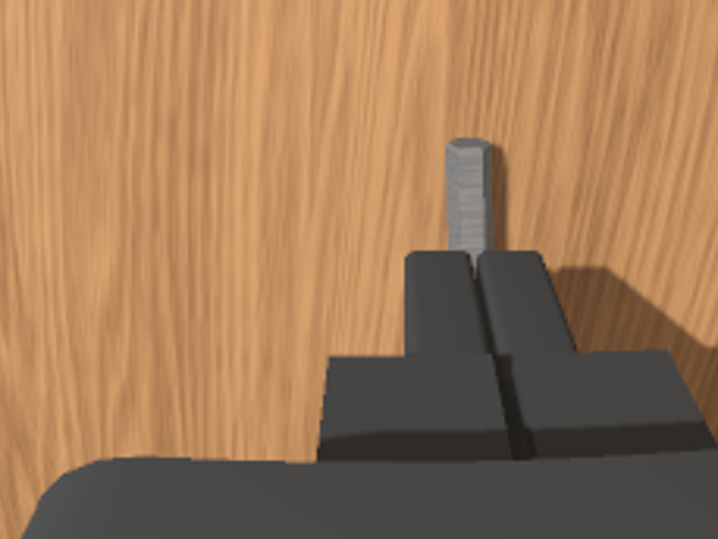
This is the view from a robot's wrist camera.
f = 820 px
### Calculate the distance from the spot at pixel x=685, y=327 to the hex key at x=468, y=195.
Approximately 0.067 m

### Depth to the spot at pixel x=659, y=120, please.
Approximately 0.165 m

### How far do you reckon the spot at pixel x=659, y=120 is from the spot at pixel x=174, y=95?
Approximately 0.102 m

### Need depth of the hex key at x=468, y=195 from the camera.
Approximately 0.164 m

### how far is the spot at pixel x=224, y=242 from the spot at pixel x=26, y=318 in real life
Approximately 0.055 m

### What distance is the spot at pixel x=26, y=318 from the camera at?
Approximately 0.188 m

